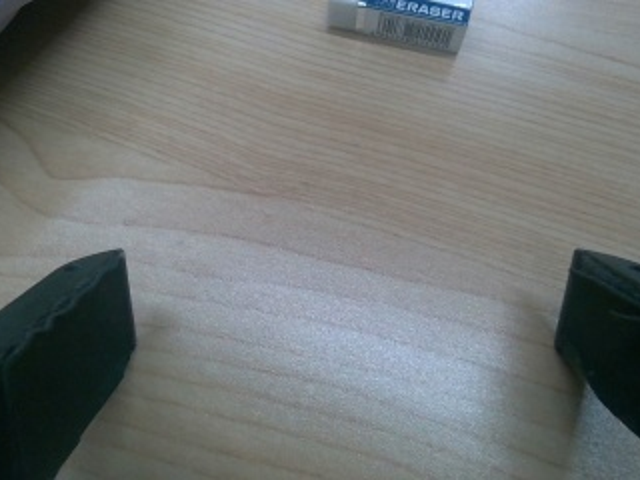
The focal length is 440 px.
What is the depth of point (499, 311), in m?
0.099
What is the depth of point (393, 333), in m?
0.097
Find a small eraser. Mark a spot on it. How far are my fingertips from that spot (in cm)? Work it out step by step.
Where the fingertips would meet: at (339, 264), depth ≈ 11.2 cm
Small eraser: at (425, 25), depth ≈ 13.1 cm
Ahead = object depth − fingertip depth = 13.1 − 11.2 = 1.9 cm
Right of the fingertips ≈ 2.7 cm
Down from the fingertips ≈ -7.1 cm
Straight-line distance = √(ahead² + right² + down²) = √(1.9² + 2.7² + (-7.1)²) = 7.8 cm
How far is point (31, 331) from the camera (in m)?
0.056
